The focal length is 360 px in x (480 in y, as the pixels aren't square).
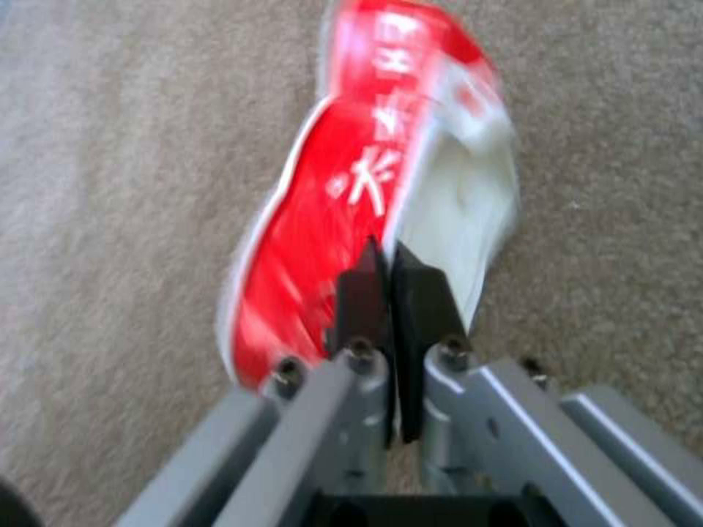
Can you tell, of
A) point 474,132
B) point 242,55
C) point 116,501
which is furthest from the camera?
point 242,55

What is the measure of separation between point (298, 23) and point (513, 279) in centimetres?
22.0

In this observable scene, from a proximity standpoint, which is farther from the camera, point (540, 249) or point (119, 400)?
point (119, 400)

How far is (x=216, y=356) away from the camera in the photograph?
0.218 metres

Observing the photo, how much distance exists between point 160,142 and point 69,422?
171mm

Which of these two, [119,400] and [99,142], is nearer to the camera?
[119,400]

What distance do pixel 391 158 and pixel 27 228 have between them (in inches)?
14.67

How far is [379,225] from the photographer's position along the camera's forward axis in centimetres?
14.4

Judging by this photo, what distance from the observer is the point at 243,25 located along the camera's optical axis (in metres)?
0.304

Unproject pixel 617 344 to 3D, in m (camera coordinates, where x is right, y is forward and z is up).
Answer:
(0.108, 0.144, -0.025)

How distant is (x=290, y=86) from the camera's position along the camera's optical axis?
0.856 feet

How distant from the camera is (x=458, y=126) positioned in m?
0.149

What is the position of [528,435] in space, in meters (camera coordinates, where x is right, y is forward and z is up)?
(0.033, 0.066, -0.024)

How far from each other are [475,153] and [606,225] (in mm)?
64

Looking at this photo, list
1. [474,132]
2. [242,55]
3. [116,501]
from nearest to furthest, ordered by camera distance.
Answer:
[474,132]
[116,501]
[242,55]

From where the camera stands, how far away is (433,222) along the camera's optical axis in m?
0.153

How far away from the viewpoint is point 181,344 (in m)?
0.229

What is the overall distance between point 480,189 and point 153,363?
0.215m

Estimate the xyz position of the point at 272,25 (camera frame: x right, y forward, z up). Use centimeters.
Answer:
(-6.7, 29.0, 14.5)

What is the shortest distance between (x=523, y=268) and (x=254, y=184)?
0.173 metres

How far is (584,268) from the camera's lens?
15.7 centimetres

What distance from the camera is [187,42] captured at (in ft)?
1.076

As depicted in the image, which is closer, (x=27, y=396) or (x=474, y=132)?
(x=474, y=132)
